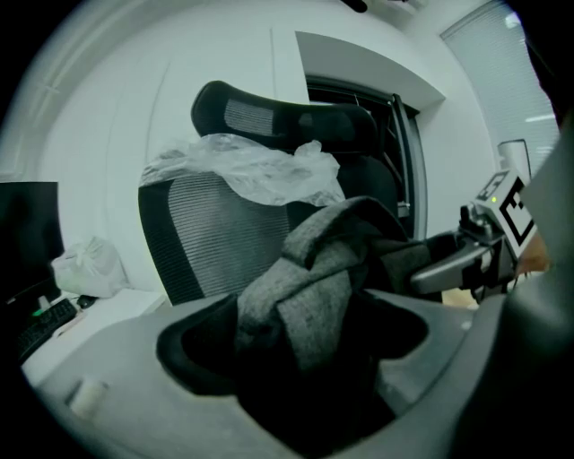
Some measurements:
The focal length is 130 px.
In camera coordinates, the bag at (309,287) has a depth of 8.1 centimeters.
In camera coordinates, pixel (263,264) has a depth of 18.8 centimeters.
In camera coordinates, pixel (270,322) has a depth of 7.3 centimeters.
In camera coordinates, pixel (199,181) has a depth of 15.8 centimeters.
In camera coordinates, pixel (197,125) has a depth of 13.7 centimeters.
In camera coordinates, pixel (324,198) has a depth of 21.4 centimeters.
